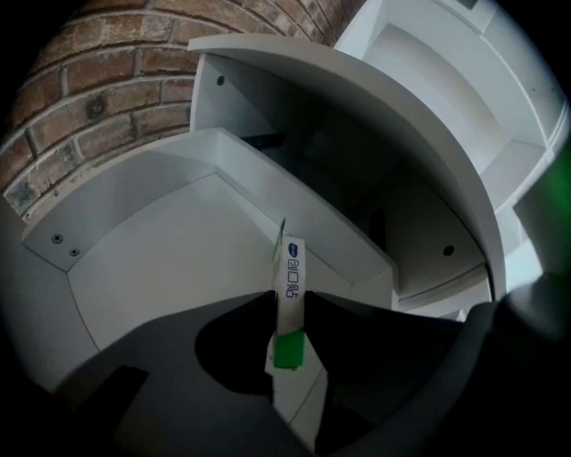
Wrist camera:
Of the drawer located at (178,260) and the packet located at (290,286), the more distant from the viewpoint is the drawer.
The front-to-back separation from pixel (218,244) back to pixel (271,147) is 20.2 centimeters.
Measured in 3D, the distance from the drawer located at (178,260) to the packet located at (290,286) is 12.6 centimeters.
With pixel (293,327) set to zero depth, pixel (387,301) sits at 3.5 centimeters.
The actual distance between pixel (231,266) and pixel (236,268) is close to 0.7 centimeters.
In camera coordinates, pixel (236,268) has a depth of 14.7 centimeters.
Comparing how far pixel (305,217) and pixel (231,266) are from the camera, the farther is pixel (305,217).
